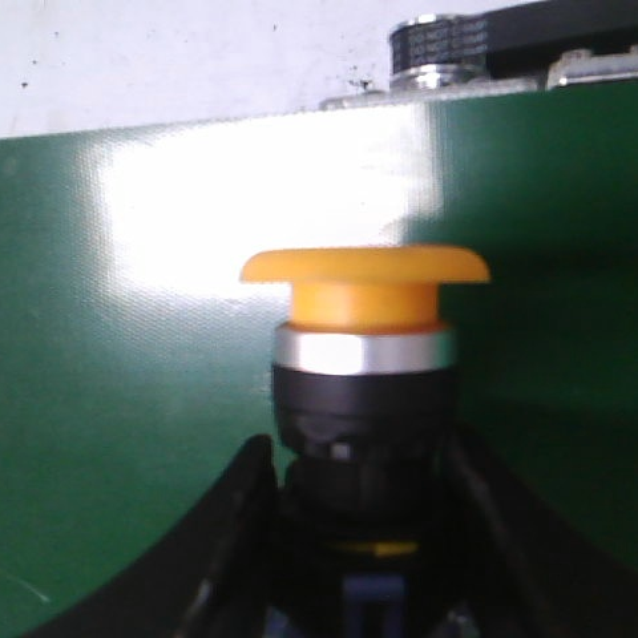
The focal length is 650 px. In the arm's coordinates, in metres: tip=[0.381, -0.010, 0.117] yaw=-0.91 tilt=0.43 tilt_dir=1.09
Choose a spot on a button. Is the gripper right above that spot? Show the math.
Button: at (364, 347)
Where the gripper would land: (370, 483)
Offset right in the picture ≈ 0.005 m
Offset up in the picture ≈ 0.026 m
Picture right, in the arm's axes = (cos(yaw), sin(yaw)) = (cos(-0.91), sin(-0.91)) = (0.614, -0.790)
Picture up, in the arm's axes = (-sin(yaw), cos(yaw)) = (0.790, 0.614)
Move = offset right × picture right + offset up × picture up = 0.005 × (0.614, -0.790) + 0.026 × (0.790, 0.614) = (0.024, 0.012) m
Goal = tip + move = (0.381, -0.010) + (0.024, 0.012) = (0.405, 0.002) m
Length of the move = √(0.024² + 0.012²) = 0.027 m
Lined up (within 0.02 m)? 0.027 ≥ 0.02, so no
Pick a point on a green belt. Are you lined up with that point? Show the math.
Green belt: at (92, 358)
Where the gripper would land: (370, 483)
Offset right in the picture ≈ -0.077 m
Offset up in the picture ≈ 0.022 m
Picture right, in the arm's axes = (cos(yaw), sin(yaw)) = (cos(-0.91), sin(-0.91)) = (0.614, -0.790)
Picture up, in the arm's axes = (-sin(yaw), cos(yaw)) = (0.790, 0.614)
Move = offset right × picture right + offset up × picture up = -0.077 × (0.614, -0.790) + 0.022 × (0.790, 0.614) = (-0.030, 0.074) m
Goal = tip + move = (0.381, -0.010) + (-0.030, 0.074) = (0.351, 0.064) m
Length of the move = √((-0.030)² + 0.074²) = 0.080 m
Lined up (within 0.02 m)? 0.080 ≥ 0.02, so no
